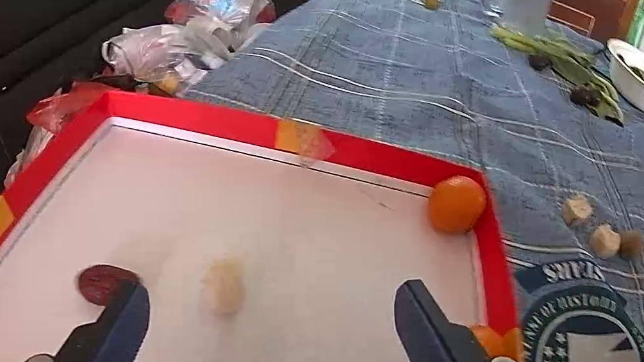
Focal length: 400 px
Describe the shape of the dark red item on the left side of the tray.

It is an elongated oval.

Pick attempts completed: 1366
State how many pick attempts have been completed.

1366 pick attempts

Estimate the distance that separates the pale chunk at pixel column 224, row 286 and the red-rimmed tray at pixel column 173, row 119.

5.3 inches

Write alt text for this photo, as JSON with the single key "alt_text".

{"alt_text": "A shallow box with a pale base holds a few small food items, with dark gripper fingers in front and a checked cloth behind."}

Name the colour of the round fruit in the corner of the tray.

The round fruit is orange.

